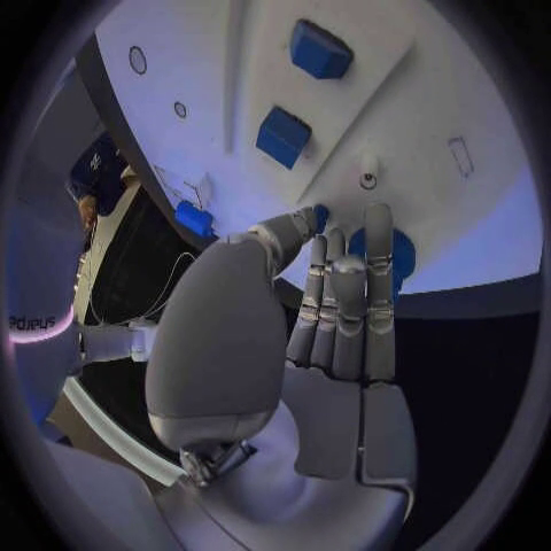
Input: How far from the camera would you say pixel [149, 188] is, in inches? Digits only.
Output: 11.4
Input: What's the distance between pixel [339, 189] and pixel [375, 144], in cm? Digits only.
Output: 4.0
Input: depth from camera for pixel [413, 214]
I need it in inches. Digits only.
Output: 3.1
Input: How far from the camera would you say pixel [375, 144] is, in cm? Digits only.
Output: 6.1
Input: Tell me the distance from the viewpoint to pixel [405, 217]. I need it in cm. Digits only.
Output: 8.4
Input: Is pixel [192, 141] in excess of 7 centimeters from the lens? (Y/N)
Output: Y
